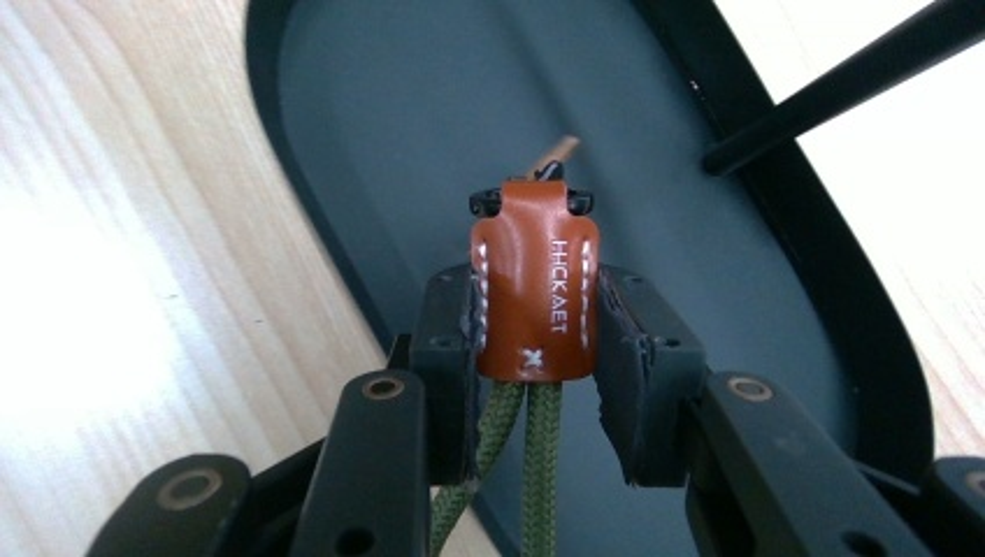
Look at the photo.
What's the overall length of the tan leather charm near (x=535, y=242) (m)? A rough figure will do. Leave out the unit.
0.04
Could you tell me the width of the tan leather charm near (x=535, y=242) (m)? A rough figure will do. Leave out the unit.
0.02
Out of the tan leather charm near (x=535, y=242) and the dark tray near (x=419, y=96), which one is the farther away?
dark tray
